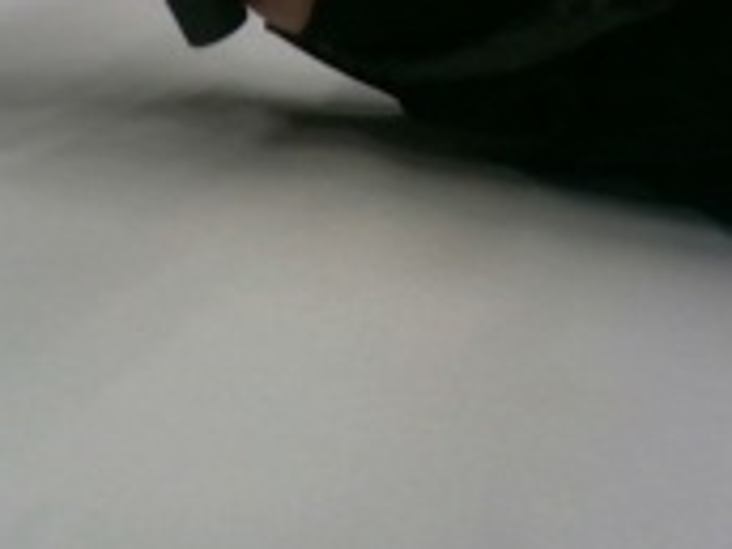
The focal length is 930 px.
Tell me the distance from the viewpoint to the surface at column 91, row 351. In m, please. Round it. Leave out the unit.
0.24
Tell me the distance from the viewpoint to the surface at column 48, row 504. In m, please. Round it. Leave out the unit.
0.19
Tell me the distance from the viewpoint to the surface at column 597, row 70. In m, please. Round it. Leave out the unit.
0.31
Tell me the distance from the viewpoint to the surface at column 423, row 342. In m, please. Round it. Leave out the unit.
0.26
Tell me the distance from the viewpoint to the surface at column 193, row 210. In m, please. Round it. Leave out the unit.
0.30
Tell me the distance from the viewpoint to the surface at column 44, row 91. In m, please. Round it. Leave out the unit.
0.36
